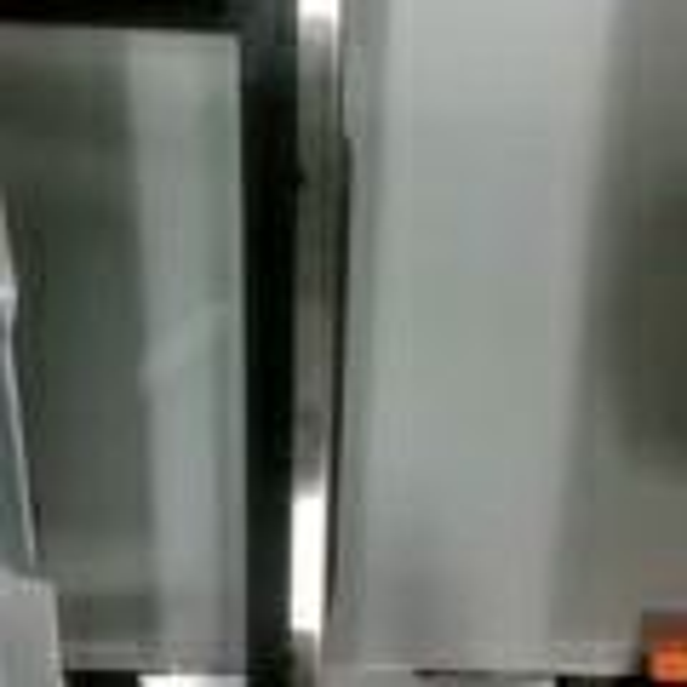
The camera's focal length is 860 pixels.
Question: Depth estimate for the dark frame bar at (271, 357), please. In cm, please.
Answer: 28.2 cm

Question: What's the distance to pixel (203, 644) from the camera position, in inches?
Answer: 13.3 in

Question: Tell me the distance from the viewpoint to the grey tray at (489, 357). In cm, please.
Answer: 33.3 cm

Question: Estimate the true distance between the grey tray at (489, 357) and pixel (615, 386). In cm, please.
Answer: 5.1 cm

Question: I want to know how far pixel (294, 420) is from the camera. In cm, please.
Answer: 29.0 cm

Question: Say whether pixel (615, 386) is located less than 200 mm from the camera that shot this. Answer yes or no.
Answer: No

